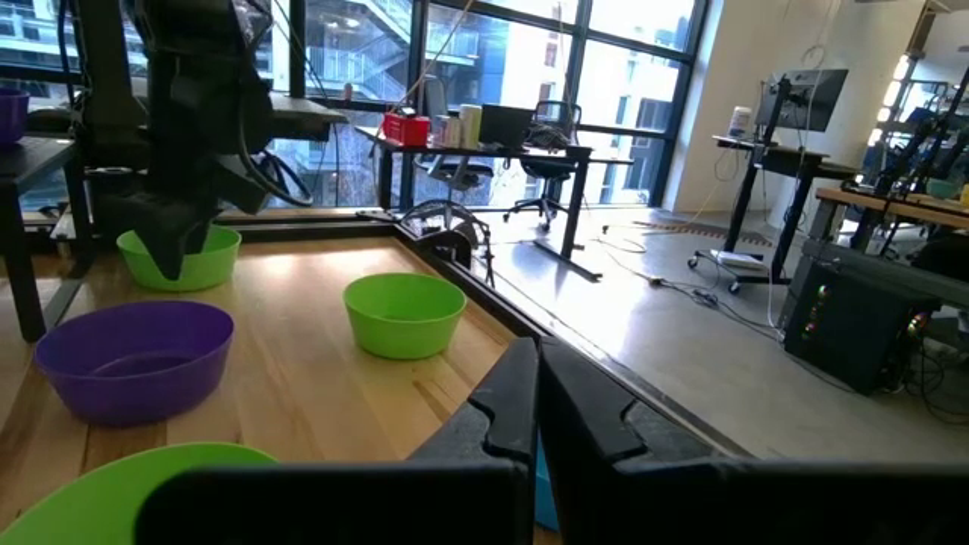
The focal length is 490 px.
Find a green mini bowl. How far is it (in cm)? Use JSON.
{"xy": [405, 308], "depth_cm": 52.6}
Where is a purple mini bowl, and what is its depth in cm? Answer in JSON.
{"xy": [15, 99], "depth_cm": 44.3}
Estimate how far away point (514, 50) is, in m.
4.03
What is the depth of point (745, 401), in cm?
210.6
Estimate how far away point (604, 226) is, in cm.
471.5
